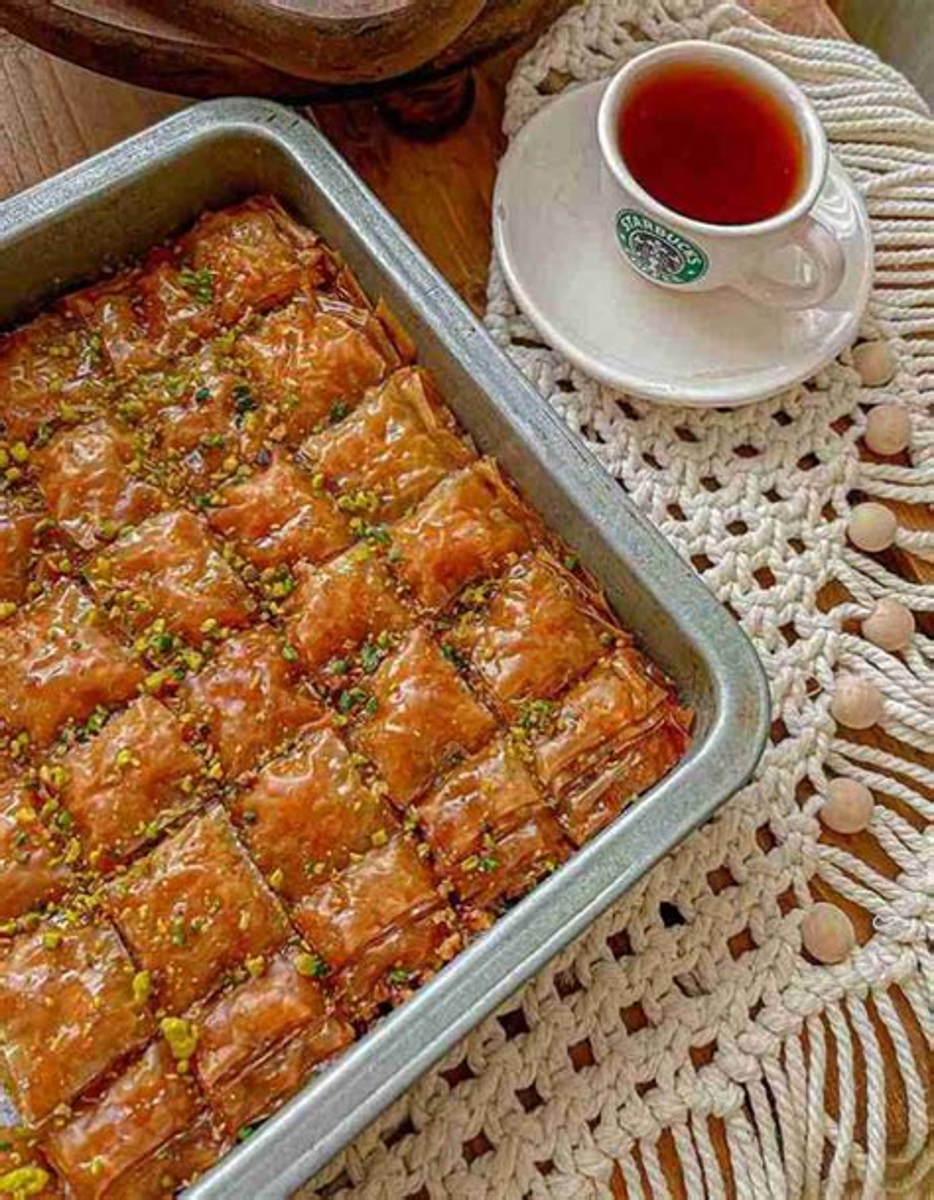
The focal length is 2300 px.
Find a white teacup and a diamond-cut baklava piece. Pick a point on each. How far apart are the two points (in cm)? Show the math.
White teacup: pixel (724, 243), depth ≈ 67.7 cm
Diamond-cut baklava piece: pixel (196, 911), depth ≈ 62.7 cm
Offset in the image plane ≈ 24.1 cm
Depth offset = 67.7 − 62.7 = 5.0 cm
Total distance = √(offset in the image plane² + depth offset²) = √(24.1² + 5.0²) = 24.6 cm
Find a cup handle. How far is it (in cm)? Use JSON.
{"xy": [818, 263], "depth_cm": 69.4}
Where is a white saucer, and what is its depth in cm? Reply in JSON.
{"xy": [639, 310], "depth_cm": 71.5}
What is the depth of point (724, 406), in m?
0.701
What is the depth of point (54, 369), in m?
0.684
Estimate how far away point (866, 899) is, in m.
0.657
